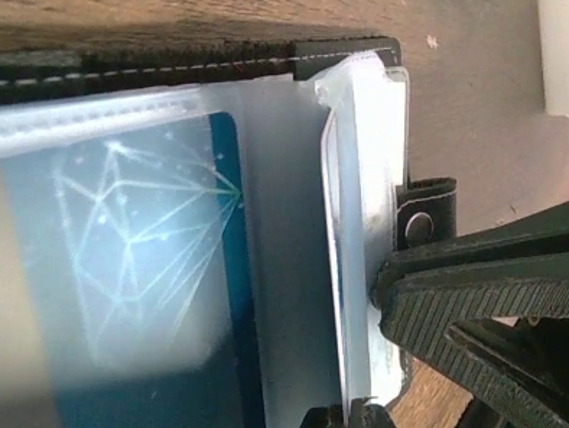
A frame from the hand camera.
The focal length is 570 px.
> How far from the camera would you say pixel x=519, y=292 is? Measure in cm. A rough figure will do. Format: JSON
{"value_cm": 12}
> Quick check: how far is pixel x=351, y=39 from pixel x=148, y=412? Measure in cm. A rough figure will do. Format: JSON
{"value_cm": 9}
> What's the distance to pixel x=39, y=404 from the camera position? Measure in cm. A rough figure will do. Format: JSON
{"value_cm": 7}
